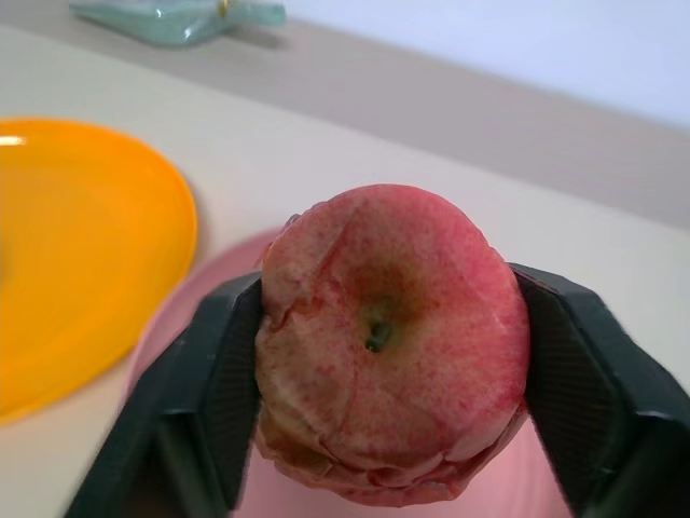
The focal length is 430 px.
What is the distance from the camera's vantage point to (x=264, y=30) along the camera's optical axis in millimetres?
484

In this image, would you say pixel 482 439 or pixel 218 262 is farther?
pixel 218 262

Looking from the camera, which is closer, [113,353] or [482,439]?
[482,439]

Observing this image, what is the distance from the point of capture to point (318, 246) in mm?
83

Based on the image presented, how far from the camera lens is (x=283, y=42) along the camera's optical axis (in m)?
0.477

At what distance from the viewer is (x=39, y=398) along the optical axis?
0.173m

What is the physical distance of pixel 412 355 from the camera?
0.075m

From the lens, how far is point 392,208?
0.270 ft

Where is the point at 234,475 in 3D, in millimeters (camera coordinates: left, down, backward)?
(17, 36, -69)

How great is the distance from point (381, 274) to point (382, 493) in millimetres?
41

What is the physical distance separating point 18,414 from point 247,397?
0.146m

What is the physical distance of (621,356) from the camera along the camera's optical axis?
62mm

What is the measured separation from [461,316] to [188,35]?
17.79 inches

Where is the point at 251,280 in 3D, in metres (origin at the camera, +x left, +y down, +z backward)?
(0.018, 0.004, -0.086)

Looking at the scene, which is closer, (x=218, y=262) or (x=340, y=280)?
(x=340, y=280)

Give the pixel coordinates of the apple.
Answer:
(390,344)

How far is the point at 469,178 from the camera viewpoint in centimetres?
35.1
